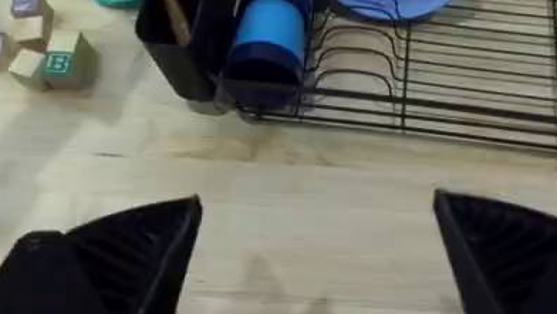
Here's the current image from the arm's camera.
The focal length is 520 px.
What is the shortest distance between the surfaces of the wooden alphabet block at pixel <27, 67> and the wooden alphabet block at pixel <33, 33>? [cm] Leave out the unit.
1.0
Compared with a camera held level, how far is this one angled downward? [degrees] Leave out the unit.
65
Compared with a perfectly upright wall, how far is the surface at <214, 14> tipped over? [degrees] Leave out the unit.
5
